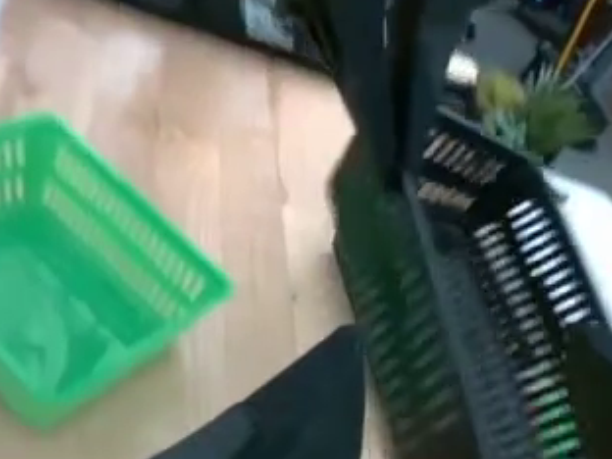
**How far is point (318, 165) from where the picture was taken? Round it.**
Point (318, 165) appears at a camera distance of 0.54 m.

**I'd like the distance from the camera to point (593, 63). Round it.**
By my estimate, point (593, 63) is 2.99 m from the camera.

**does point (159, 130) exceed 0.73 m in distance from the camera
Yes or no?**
no

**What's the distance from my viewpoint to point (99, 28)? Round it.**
The image puts point (99, 28) at a depth of 0.54 m.

